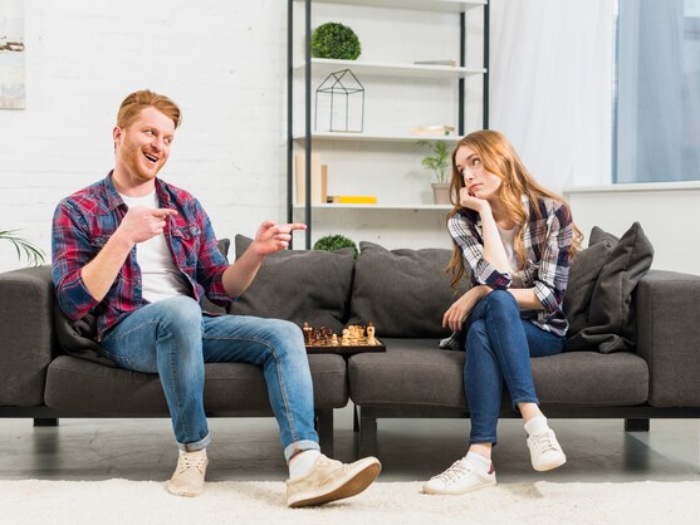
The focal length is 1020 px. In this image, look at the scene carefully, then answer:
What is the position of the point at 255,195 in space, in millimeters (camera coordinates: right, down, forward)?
(-477, -340, 5181)

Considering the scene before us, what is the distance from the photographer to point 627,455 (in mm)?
3289

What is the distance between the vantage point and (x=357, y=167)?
17.6 ft

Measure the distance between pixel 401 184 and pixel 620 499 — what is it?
298 cm

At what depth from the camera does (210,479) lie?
2.90 m

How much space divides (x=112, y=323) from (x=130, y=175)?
0.44m

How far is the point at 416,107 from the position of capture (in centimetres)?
545

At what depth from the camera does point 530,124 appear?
5065 mm

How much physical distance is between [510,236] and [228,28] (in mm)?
2554

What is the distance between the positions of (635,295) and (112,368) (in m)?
1.54

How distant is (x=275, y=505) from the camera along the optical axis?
258 centimetres

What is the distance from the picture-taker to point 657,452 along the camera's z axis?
333 cm

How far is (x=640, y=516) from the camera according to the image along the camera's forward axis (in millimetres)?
2518

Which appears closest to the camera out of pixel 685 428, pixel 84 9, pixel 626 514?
pixel 626 514

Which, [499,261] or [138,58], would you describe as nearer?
[499,261]

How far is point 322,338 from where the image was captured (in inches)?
120

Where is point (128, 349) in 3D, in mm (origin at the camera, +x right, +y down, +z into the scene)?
(-600, 237, 2780)

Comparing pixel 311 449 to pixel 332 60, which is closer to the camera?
pixel 311 449

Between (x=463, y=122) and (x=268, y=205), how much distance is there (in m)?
1.14

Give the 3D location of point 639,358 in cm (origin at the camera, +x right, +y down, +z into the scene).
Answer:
(84, 28, 296)

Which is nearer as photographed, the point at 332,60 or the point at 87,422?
the point at 87,422

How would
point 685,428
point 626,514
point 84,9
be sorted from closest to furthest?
1. point 626,514
2. point 685,428
3. point 84,9

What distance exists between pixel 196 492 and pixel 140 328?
459 millimetres
